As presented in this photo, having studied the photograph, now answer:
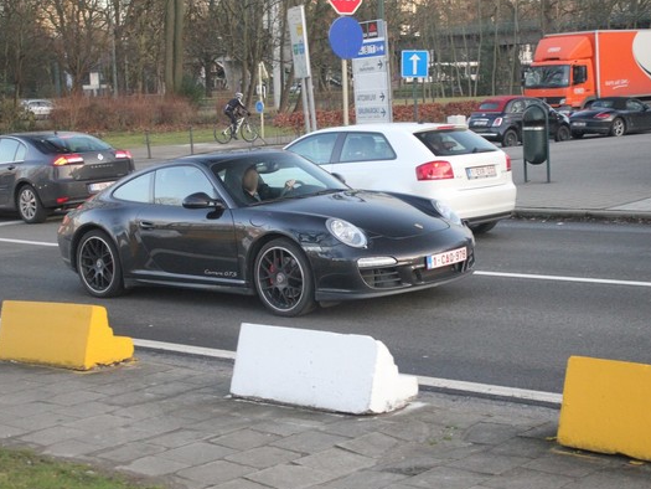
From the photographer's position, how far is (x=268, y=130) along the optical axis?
47.6 meters

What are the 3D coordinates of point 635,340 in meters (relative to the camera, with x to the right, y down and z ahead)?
(2.34, 0.73, 8.24)

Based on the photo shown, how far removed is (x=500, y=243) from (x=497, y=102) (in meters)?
22.9

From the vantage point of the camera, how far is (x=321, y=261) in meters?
9.41

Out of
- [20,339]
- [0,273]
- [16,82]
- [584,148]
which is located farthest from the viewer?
[16,82]

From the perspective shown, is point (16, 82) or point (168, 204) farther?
point (16, 82)

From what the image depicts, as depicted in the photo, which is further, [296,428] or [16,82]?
[16,82]

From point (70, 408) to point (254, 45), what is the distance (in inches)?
2139

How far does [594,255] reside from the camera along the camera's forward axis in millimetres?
12542

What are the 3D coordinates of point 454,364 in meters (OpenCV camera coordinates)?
(0.93, 0.87, 7.92)

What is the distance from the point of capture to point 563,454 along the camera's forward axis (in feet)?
18.2

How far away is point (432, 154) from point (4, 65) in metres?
54.4

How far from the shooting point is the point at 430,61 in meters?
78.3

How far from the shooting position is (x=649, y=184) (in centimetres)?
1925

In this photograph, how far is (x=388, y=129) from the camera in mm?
13932

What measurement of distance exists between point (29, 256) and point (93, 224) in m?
3.96

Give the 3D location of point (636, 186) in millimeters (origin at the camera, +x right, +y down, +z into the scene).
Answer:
(5406, -1002, 18967)

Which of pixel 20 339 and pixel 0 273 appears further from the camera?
pixel 0 273

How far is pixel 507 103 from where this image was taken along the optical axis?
35774mm

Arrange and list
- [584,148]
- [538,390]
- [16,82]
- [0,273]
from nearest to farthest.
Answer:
[538,390], [0,273], [584,148], [16,82]

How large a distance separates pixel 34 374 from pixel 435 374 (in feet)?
9.66

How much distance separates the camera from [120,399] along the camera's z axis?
23.4 feet

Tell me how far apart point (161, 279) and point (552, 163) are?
1589cm
